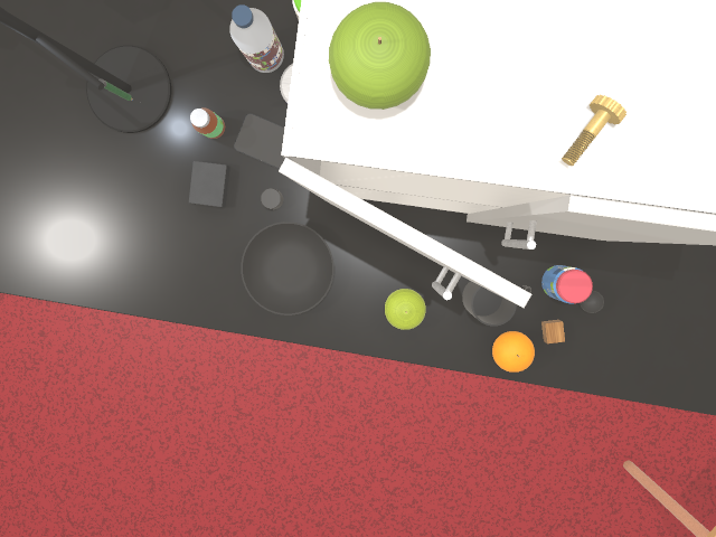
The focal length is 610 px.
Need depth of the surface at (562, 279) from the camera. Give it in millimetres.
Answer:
Roughly 1017 mm
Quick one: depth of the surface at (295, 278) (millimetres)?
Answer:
Roughly 1122 mm
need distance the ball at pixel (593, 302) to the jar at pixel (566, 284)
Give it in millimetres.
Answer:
Roughly 93 mm
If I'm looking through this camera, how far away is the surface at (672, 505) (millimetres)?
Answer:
Roughly 1492 mm
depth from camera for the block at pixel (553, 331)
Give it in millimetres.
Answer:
Roughly 1094 mm
